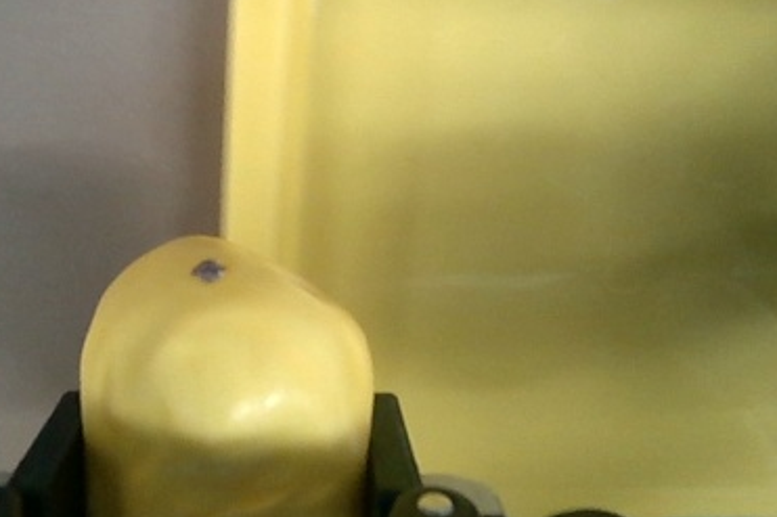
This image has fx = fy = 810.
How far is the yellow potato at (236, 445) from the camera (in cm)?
14.2
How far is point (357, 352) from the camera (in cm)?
14.7
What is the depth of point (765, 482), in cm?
29.3
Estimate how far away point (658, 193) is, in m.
0.258
